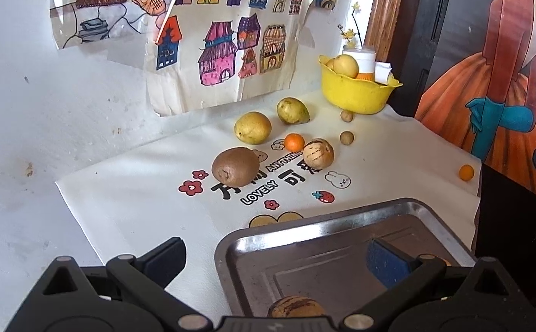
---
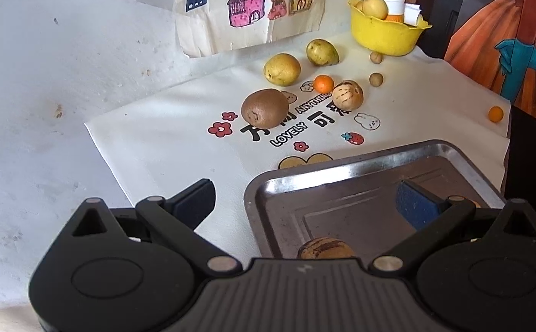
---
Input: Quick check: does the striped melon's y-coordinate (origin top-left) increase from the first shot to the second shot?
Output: No.
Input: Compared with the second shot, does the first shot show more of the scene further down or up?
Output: Up.
